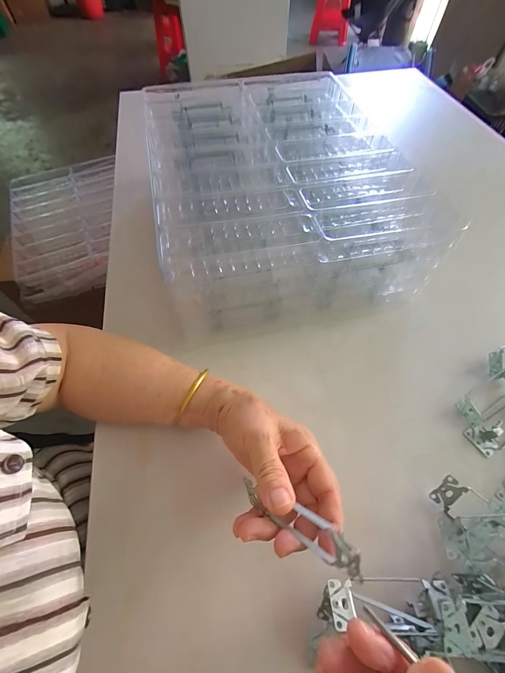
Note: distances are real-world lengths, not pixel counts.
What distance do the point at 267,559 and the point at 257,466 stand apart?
138 mm

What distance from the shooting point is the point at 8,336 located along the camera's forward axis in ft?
0.86

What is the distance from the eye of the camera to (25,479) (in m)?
0.20

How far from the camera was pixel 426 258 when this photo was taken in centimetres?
35.7

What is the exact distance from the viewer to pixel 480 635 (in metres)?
0.23

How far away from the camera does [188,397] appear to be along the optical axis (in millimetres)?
302

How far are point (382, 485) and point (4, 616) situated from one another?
32.8cm

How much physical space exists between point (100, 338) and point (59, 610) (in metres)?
0.24

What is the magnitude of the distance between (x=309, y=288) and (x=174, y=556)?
328 millimetres

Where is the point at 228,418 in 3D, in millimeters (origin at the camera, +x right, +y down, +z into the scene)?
(-23, 78, 274)

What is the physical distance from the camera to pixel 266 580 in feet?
0.92

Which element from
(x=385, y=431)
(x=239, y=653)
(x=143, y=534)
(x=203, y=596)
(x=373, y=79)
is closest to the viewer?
(x=239, y=653)

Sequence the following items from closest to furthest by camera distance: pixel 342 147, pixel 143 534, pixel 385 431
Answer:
1. pixel 143 534
2. pixel 385 431
3. pixel 342 147

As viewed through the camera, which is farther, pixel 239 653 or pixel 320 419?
pixel 320 419

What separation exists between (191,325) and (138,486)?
197 mm

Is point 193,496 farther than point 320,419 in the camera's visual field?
No

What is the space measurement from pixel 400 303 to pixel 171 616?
1.508 ft

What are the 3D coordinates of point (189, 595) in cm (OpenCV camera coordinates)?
(-6.1, 25.0, 27.7)

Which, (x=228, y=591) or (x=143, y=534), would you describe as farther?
(x=143, y=534)

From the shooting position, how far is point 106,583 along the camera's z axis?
0.28 meters

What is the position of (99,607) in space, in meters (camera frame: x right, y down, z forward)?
(-0.142, 0.252, 0.267)

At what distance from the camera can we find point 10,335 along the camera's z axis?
261 millimetres

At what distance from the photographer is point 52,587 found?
19.0 centimetres
